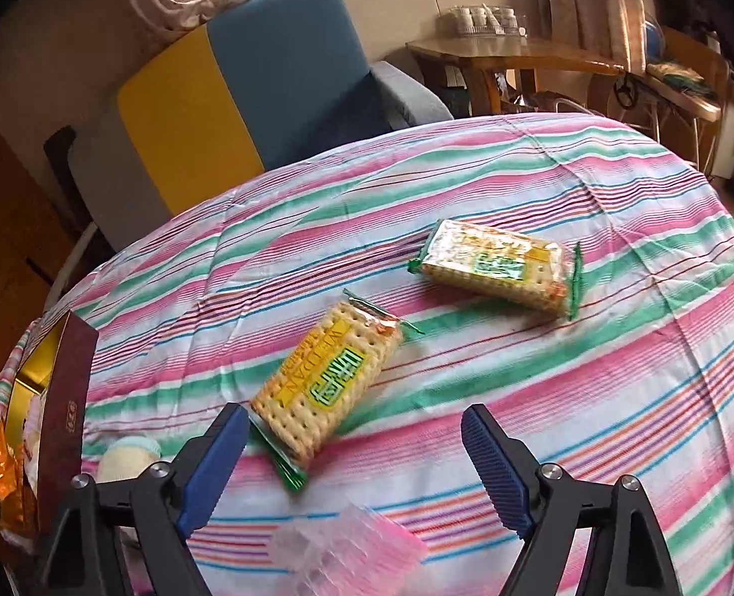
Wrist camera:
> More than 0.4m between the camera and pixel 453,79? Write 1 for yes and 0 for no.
1
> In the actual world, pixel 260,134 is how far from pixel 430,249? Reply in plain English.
My estimate is 0.781m.
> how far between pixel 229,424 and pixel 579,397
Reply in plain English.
0.159m
